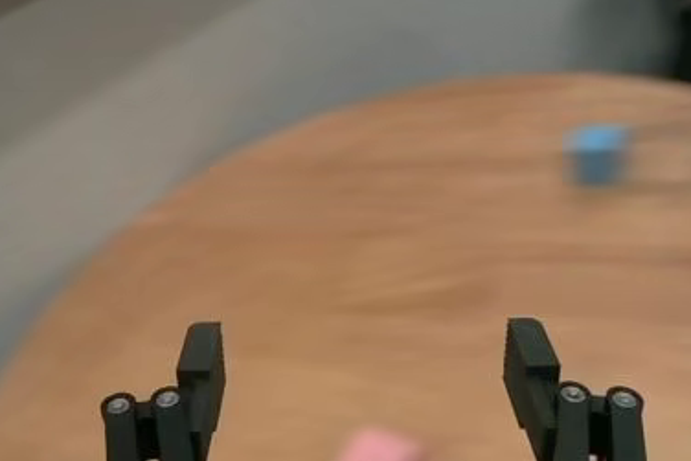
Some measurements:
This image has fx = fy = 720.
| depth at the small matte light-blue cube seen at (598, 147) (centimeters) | 48.1 |
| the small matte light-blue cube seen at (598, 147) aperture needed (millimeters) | 37 |
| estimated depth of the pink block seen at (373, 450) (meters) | 0.334 |
